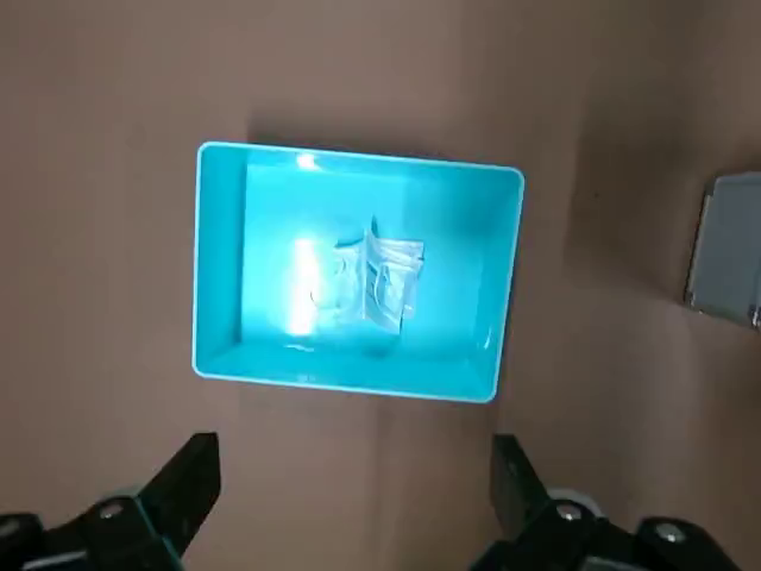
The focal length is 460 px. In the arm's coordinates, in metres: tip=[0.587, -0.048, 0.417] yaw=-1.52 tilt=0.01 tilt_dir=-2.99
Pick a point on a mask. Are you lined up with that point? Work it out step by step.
Mask: at (368, 278)
Going straight down, the gripper lands at: (381, 287)
Gap right in the picture ≈ -0.015 m
Gap up in the picture ≈ 0.011 m
Picture right, in the arm's axes = (cos(yaw), sin(yaw)) = (cos(-1.52), sin(-1.52)) = (0.051, -0.999)
Picture up, in the arm's axes = (-sin(yaw), cos(yaw)) = (0.999, 0.051)
Move = gap right × picture right + gap up × picture up = -0.015 × (0.051, -0.999) + 0.011 × (0.999, 0.051) = (0.010, 0.016) m
Target = tip + move = (0.587, -0.048) + (0.010, 0.016) = (0.597, -0.032) m
Distance to move = √(0.010² + 0.016²) = 0.019 m
Lined up (within 0.02 m)? 0.019 < 0.02, so yes
